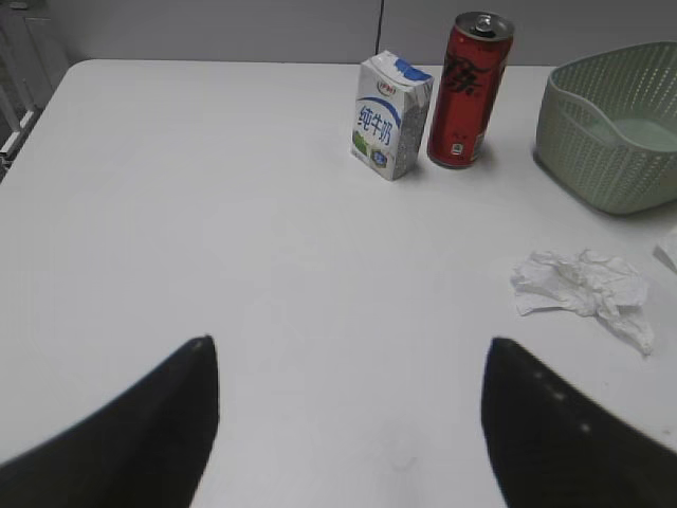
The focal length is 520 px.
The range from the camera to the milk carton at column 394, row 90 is 44.8 centimetres.
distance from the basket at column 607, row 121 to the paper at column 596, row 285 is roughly 13.8 centimetres
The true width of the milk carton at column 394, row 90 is 6.7 centimetres.
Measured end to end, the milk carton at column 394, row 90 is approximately 11.0 centimetres.
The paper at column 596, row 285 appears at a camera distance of 42.2 centimetres.
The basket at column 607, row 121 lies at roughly 43.9 centimetres from the camera.
